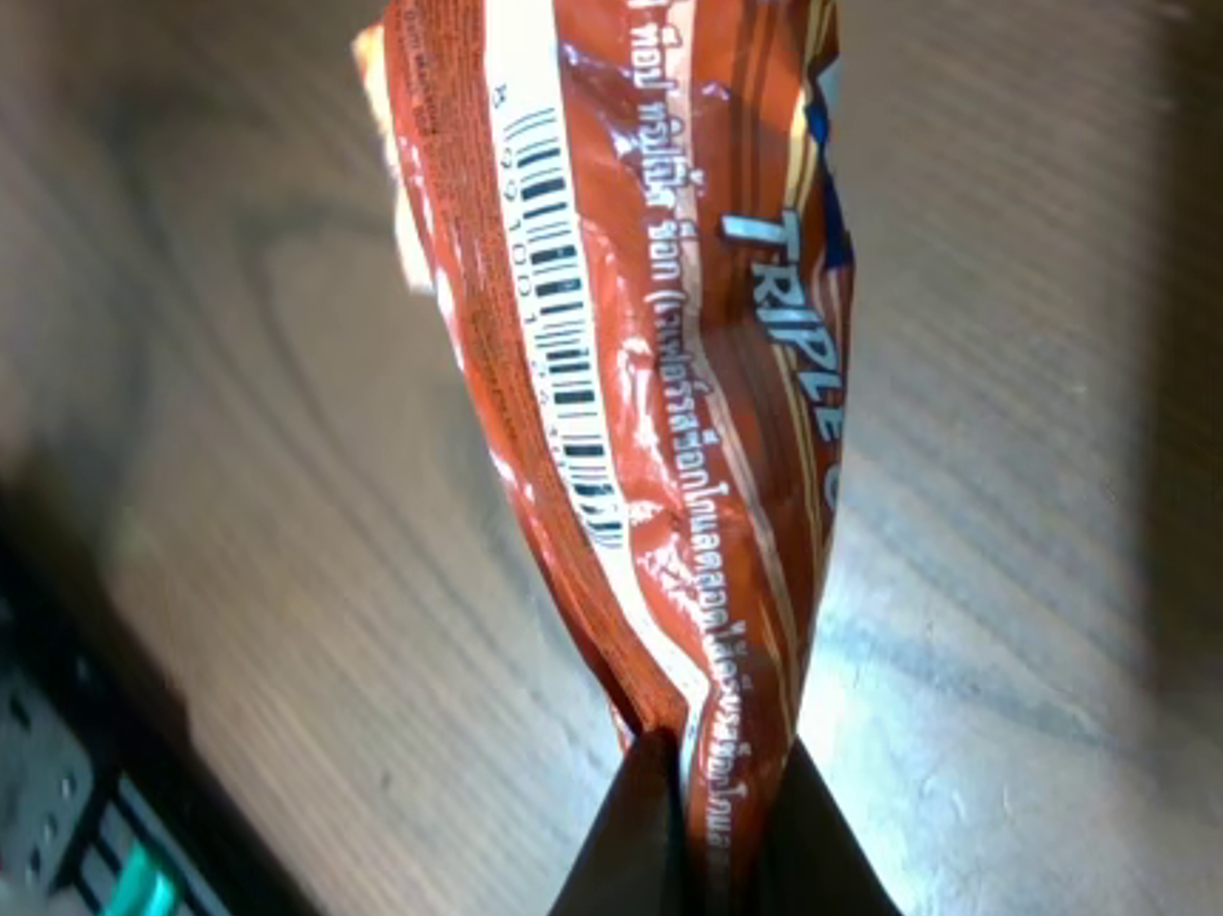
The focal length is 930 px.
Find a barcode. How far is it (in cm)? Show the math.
Position in the image: (533, 157)
Edge pixels: (524, 115), (595, 545)
Size in pixels = sqrt((595 - 524)**2 + (545 - 115)**2) = 436 px
True size ~ 3.4 cm
Distance from the camera = focal length * true size / size in pixels = 930 * 3.4 / 436 = 7.3 cm
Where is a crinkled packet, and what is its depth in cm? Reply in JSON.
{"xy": [604, 92], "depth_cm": 6.8}
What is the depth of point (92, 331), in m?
0.345
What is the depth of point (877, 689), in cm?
20.8
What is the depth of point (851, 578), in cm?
21.1
